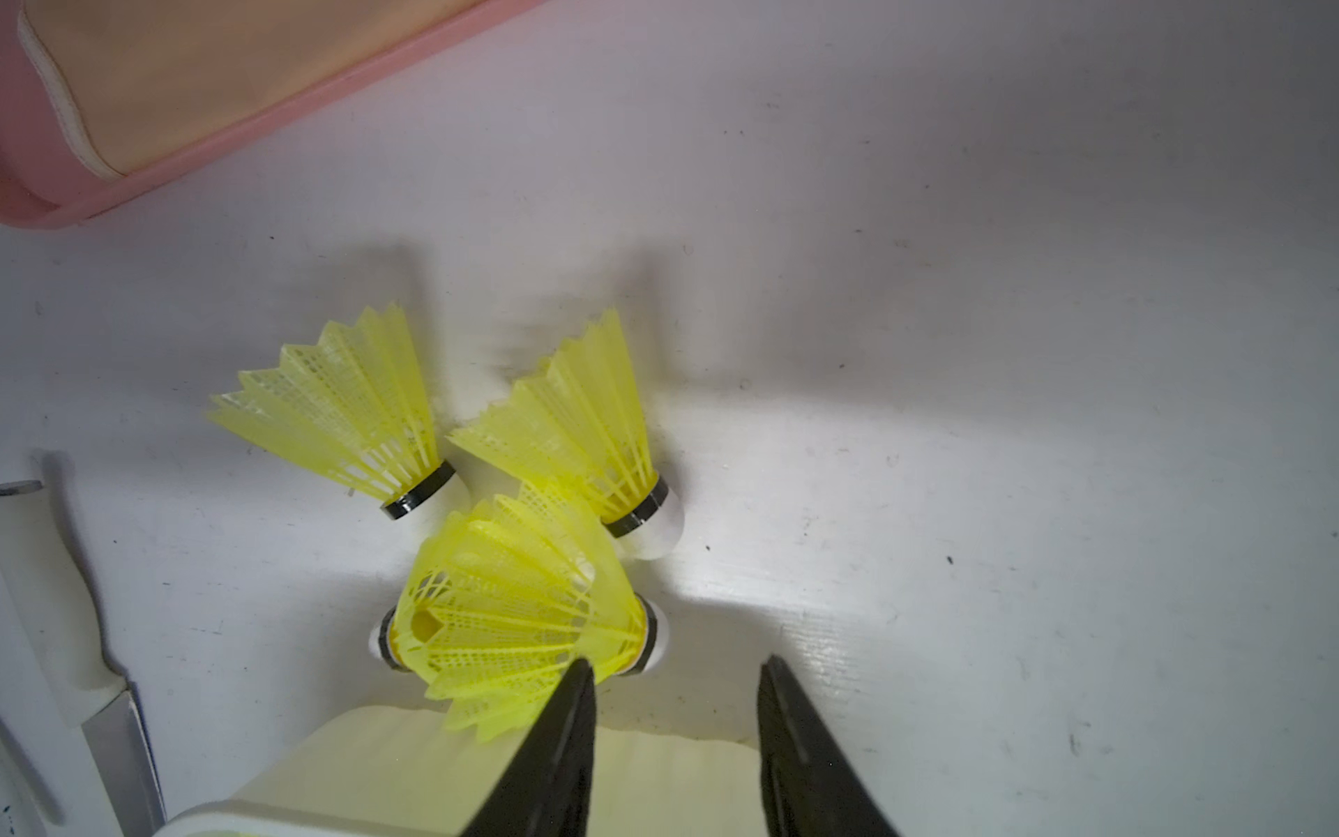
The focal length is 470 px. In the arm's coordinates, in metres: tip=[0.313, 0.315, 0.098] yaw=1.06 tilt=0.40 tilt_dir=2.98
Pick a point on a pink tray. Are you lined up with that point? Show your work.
Pink tray: pixel (255, 126)
Going straight down, the gripper lands at: (701, 538)
Error right in the picture ≈ -0.172 m
Error up in the picture ≈ 0.145 m
Picture right, in the arm's axes = (cos(yaw), sin(yaw)) = (cos(1.06), sin(1.06)) = (0.489, 0.872)
Picture up, in the arm's axes = (-sin(yaw), cos(yaw)) = (-0.872, 0.489)
Move = error right · picture right + error up · picture up = -0.172 · (0.489, 0.872) + 0.145 · (-0.872, 0.489) = (-0.211, -0.079) m
Target = tip + move = (0.313, 0.315) + (-0.211, -0.079) = (0.102, 0.236) m
Distance to move = √((-0.211)² + (-0.079)²) = 0.225 m
Lined up (within 0.02 m)? 0.225 ≥ 0.02, so no
